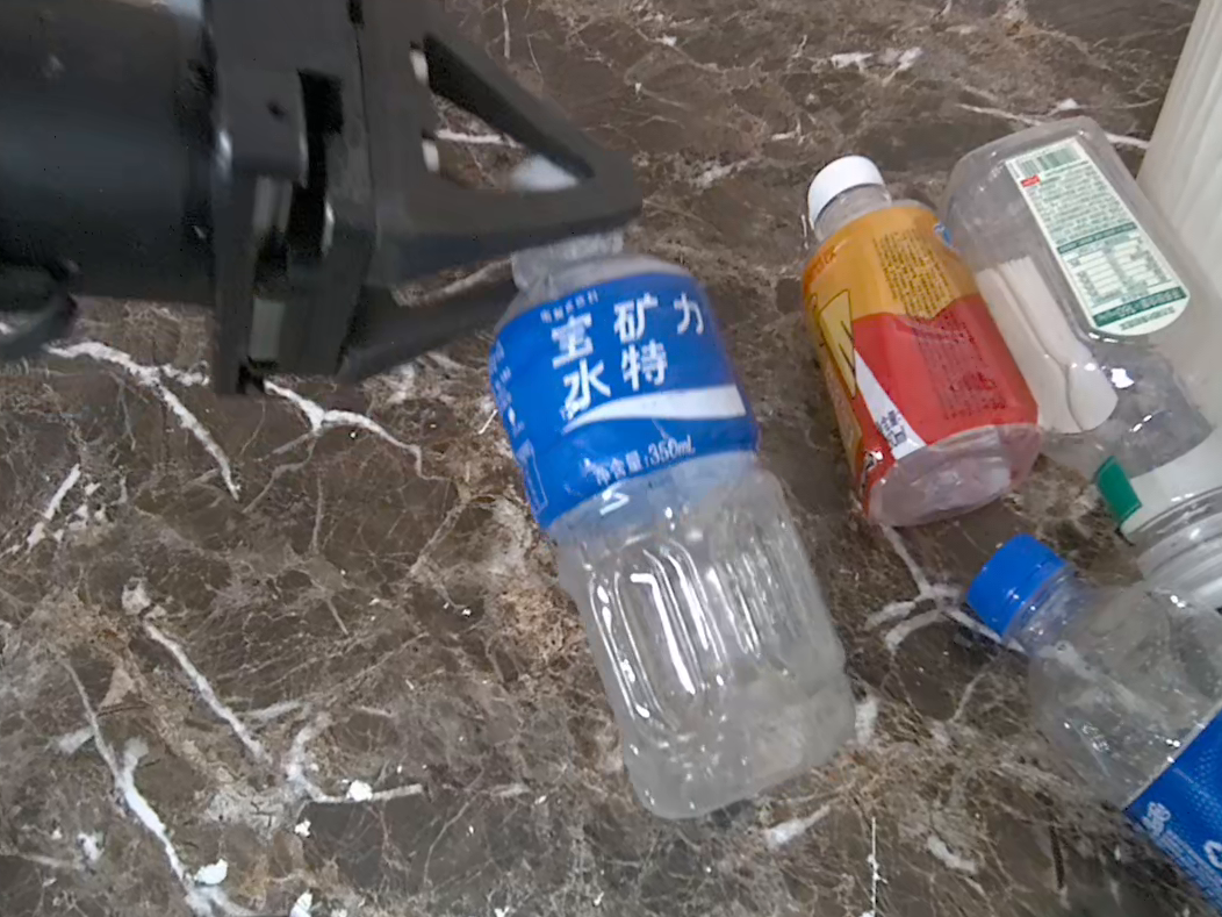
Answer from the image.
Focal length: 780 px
Find the true width of the green-white label at (1133,298). (in millimetres) A rough figure will do.
28

If you measured straight from the green-white label at (1133,298) to the white bottle cap at (854,172) with a ruler, what would you get? (in millimetres) A rough figure will do.
112

The green-white label at (1133,298) or the white bottle cap at (854,172), which one's closer?
green-white label

